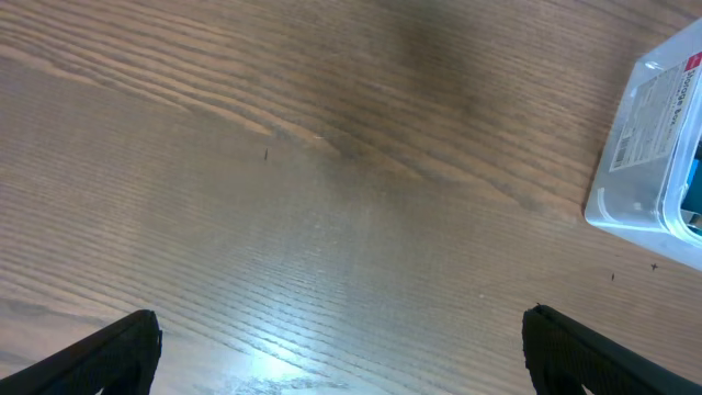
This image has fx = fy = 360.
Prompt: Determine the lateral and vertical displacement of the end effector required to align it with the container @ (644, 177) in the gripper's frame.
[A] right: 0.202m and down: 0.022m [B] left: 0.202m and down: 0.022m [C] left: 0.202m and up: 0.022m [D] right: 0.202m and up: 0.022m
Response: [A]

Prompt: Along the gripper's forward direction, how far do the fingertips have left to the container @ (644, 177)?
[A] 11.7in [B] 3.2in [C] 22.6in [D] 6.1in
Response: [D]

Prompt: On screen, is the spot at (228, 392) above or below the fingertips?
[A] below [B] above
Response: [A]

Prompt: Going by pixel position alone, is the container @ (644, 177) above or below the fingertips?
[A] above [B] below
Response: [A]

